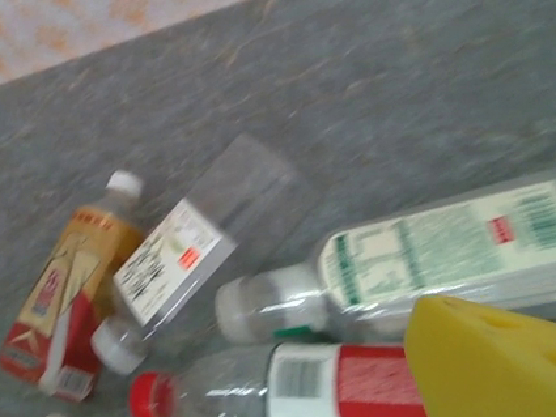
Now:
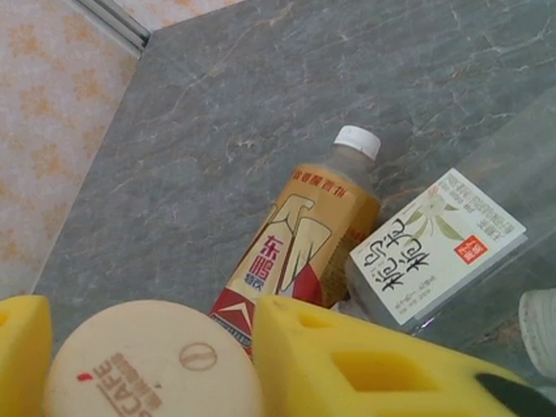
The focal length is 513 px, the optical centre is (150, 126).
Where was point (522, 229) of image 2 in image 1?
[219, 237]
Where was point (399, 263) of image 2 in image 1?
[144, 277]
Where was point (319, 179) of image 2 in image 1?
[91, 217]
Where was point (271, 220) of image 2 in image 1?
[53, 256]
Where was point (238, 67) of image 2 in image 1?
[43, 126]
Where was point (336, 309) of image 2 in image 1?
[105, 323]
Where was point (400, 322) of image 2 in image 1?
[144, 323]
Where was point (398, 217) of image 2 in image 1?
[147, 241]
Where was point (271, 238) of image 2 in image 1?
[53, 271]
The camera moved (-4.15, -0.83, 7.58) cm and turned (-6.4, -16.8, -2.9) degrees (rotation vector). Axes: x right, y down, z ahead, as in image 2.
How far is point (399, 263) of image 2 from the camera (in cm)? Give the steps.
In image 1: (144, 277)
Lens distortion: small
Without the rotation = (144, 277) rotated by (6.4, 16.8, 2.9) degrees = (290, 224)
Shift in x = 290 - 399 = -109 px
Pixels from centre = 290 - 150 = 140 px
Depth = (focal length · move right - pixels from centre · move ahead) / shift = (513 · (-4.15) - 140 · 7.58) / (-109) = (-2128.95 - 1061.2) / (-109) = -3190.15 / (-109) = 29.3 cm
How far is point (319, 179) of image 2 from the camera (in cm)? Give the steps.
In image 1: (91, 217)
Lens distortion: small
Without the rotation = (91, 217) rotated by (6.4, 16.8, 2.9) degrees = (239, 160)
Shift in x = 239 - 319 = -80 px
Pixels from centre = 239 - 150 = 89 px
Depth = (focal length · move right - pixels from centre · move ahead) / shift = (513 · (-4.15) - 89 · 7.58) / (-80) = (-2128.95 - 674.62) / (-80) = -2803.57 / (-80) = 35.0 cm
